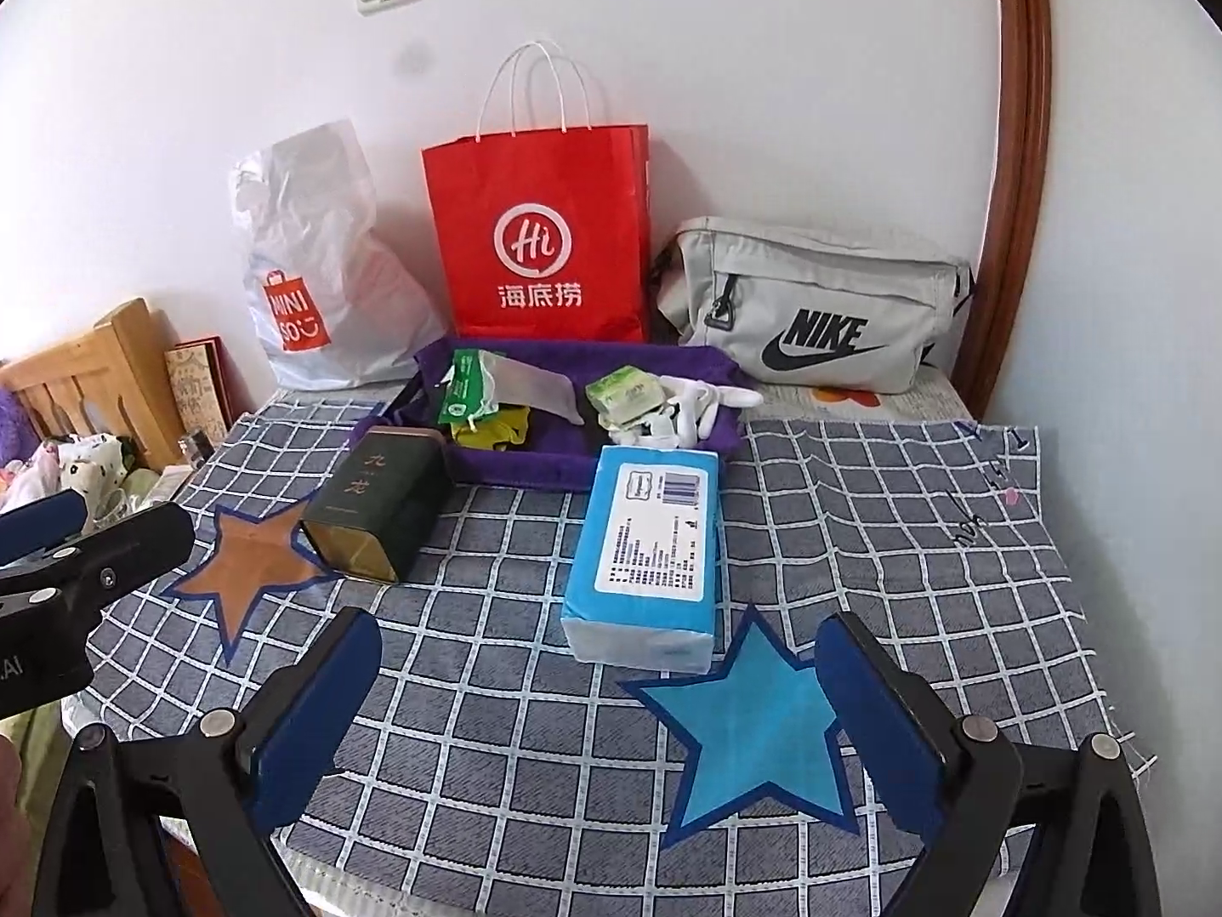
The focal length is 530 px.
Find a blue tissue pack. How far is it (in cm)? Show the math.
Location: (652, 549)
Endpoints: (575, 551), (719, 563)
Size in pixels = sqrt((719 - 575)**2 + (563 - 551)**2) = 144 px
Real size ~ 9.1 cm
Distance from the camera = focal length * real size / size in pixels = 530 * 9.1 / 144 = 33.5 cm
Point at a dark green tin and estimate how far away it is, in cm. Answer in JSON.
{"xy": [372, 501], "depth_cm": 36.5}
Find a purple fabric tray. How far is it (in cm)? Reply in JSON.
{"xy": [537, 464], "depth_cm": 43.6}
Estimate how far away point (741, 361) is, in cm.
56.3
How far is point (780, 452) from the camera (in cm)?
47.6
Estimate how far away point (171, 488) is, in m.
0.749
